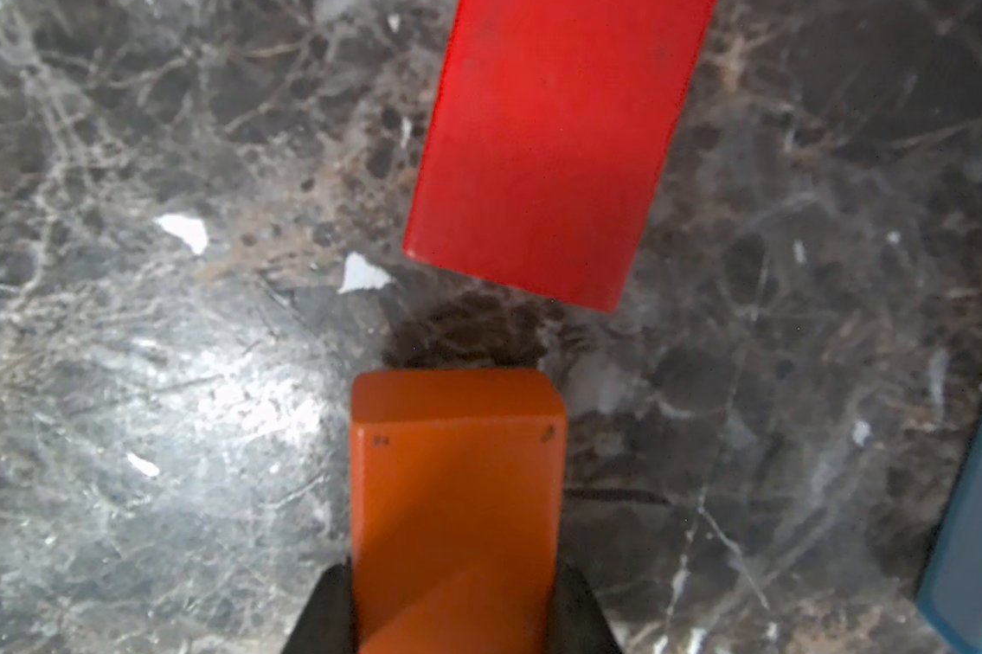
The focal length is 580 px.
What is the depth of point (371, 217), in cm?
8.9
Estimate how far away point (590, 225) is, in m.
0.07
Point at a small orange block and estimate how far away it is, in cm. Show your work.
Position in the image: (455, 436)
Edges: (354, 567), (555, 567)
Apparent size = 555 - 354 = 201 px
Physical size ~ 2.8 cm
Distance = focal length * physical size / apparent size = 580 * 2.8 / 201 = 8.1 cm
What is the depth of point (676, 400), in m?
0.09
